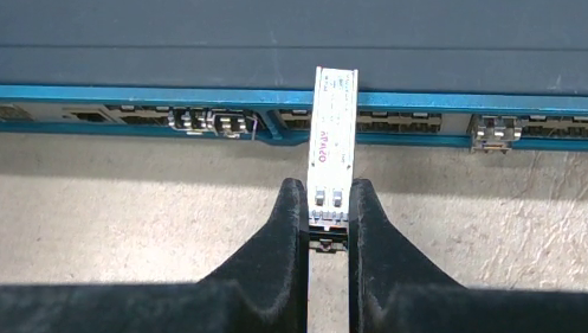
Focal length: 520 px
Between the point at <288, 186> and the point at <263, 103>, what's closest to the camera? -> The point at <288, 186>.
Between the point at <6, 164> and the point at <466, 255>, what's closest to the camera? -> The point at <466, 255>.
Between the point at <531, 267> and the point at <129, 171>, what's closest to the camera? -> The point at <531, 267>.
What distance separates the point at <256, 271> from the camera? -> 85 millimetres.
